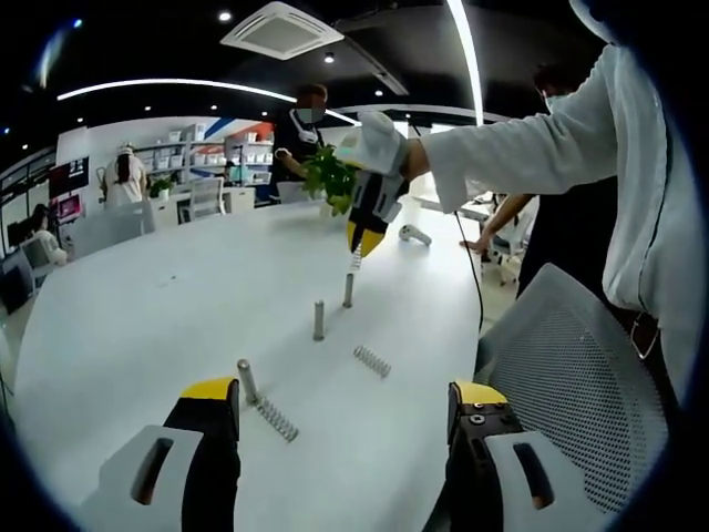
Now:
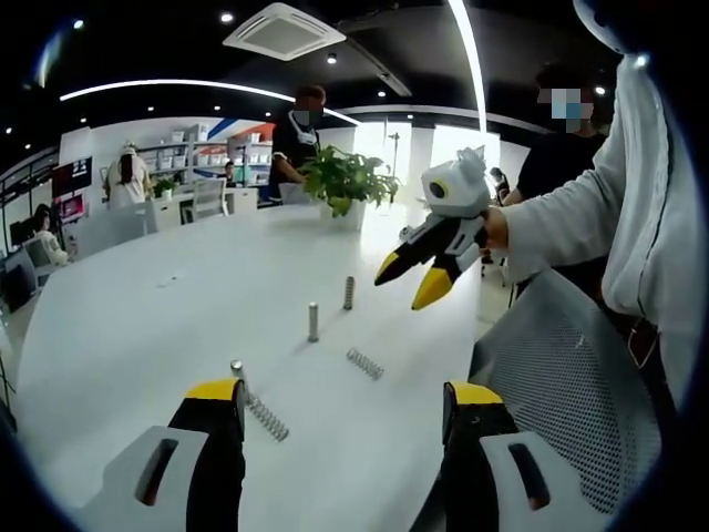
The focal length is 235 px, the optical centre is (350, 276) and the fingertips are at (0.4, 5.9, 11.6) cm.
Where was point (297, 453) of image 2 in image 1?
[304, 452]
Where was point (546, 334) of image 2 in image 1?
[550, 330]
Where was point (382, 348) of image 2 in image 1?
[389, 344]
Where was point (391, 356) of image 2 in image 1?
[398, 352]
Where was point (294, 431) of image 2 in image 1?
[303, 430]
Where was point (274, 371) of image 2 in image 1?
[280, 370]
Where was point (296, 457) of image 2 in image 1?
[303, 456]
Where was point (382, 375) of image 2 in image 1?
[389, 372]
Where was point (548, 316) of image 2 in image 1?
[551, 312]
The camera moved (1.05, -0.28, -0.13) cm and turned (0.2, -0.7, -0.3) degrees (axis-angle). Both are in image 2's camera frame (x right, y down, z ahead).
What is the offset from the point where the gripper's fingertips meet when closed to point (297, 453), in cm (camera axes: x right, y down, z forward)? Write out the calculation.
Match in image 1: (304, 452)
Lens distortion: too large to triangulate
Estimated depth ≈ 16.4 cm
Right of the camera ≈ -4.8 cm
Down from the camera ≈ 16.0 cm
Offset = (right, down, depth) − fingertips = (-4.8, 16.0, 16.4) − (0.4, 5.9, 11.6) = (-5.2, 10.1, 4.8) cm
Is that point where the fingertips would close? no
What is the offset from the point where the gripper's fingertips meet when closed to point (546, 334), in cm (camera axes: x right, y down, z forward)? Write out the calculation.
Match in image 1: (550, 330)
Lens distortion: too large to triangulate
Estimated depth ≈ 19.8 cm
Right of the camera ≈ 23.2 cm
Down from the camera ≈ 6.8 cm
Offset = (right, down, depth) − fingertips = (23.2, 6.8, 19.8) − (0.4, 5.9, 11.6) = (22.8, 0.9, 8.2) cm
Is that point where the fingertips would close? no
